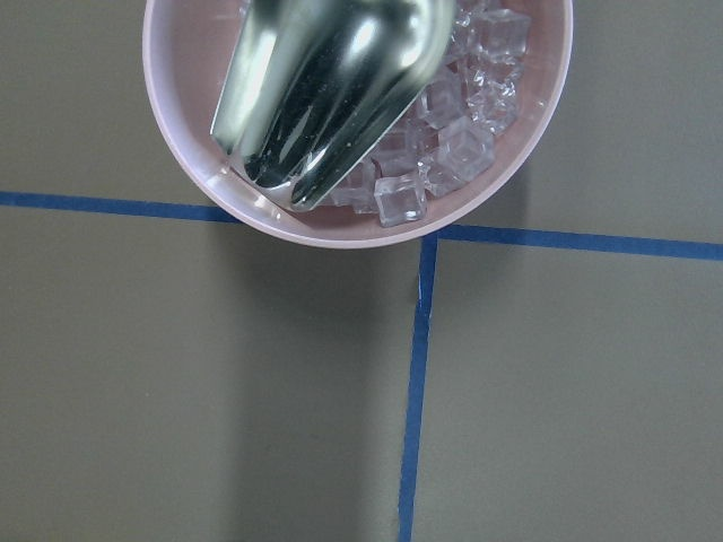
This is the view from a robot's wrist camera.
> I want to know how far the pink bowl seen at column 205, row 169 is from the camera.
around 0.261 metres
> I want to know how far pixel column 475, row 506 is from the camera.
around 0.327 metres
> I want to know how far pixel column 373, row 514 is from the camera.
around 0.334 metres
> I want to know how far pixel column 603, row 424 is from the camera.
around 0.319 metres
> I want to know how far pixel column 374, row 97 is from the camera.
around 0.257 metres
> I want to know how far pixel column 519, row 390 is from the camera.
around 0.325 metres
